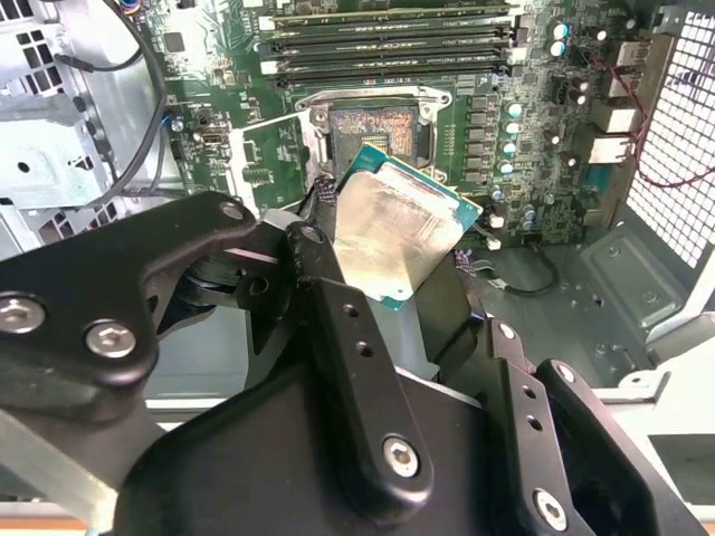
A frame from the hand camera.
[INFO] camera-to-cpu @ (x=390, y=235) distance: 5.6 in.
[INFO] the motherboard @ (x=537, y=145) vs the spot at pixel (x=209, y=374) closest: The spot at pixel (x=209, y=374).
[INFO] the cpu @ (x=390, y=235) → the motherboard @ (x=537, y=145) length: 8.3 in.
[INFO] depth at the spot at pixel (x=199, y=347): 11.1 in.
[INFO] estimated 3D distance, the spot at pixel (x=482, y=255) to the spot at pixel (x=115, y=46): 11.7 in.
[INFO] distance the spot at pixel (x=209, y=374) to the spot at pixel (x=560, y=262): 10.2 in.
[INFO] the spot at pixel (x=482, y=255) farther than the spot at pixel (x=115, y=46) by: 2.7 in.
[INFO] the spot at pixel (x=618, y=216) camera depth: 11.7 in.
